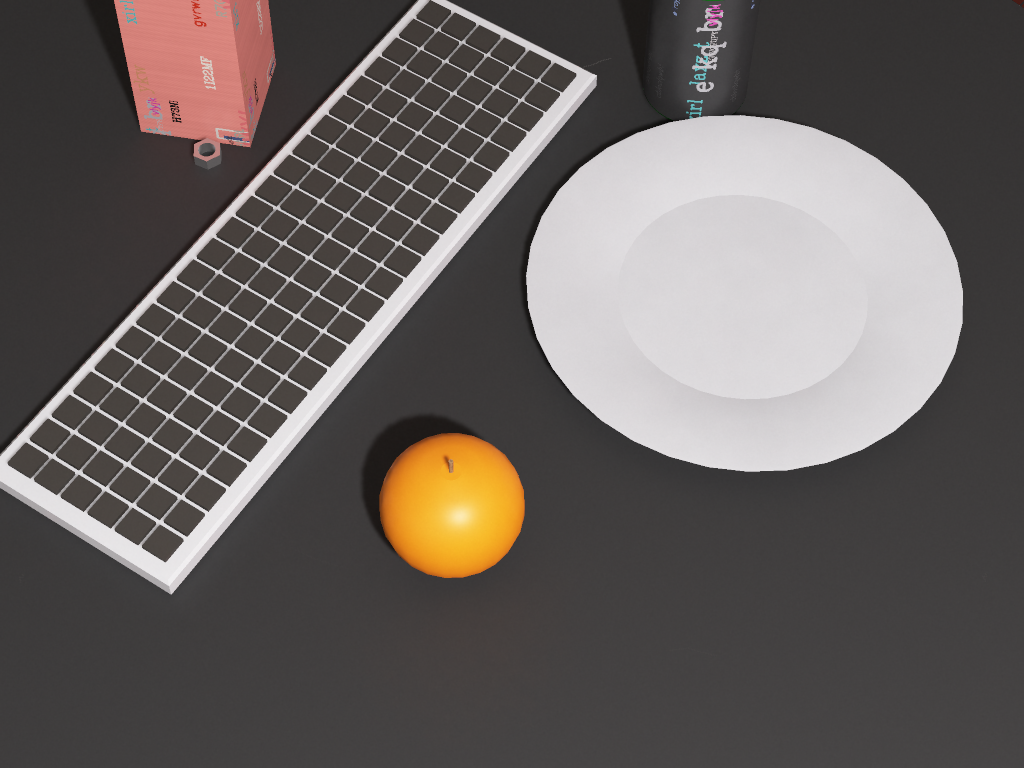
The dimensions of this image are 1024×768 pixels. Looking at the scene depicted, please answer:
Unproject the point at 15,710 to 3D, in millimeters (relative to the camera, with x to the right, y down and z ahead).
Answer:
(-262, 172, 1167)

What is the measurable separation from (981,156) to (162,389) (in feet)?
1.722

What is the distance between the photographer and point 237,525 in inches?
48.36

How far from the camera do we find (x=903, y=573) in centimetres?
121.6

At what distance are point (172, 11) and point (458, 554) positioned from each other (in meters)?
0.366

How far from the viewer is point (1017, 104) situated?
1.398 m

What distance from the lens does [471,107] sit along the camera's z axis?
137.1cm

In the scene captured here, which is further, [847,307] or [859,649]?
[847,307]

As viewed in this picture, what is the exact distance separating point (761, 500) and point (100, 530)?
36.6 cm

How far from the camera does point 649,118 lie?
139.0 cm

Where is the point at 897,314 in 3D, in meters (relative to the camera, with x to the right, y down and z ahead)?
(0.226, -0.041, 1.298)

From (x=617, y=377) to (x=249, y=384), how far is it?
21.0cm

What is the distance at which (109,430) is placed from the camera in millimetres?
1241

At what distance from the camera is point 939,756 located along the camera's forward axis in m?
1.157

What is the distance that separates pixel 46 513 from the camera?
1.224 metres

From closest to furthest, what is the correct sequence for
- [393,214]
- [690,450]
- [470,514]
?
1. [470,514]
2. [690,450]
3. [393,214]
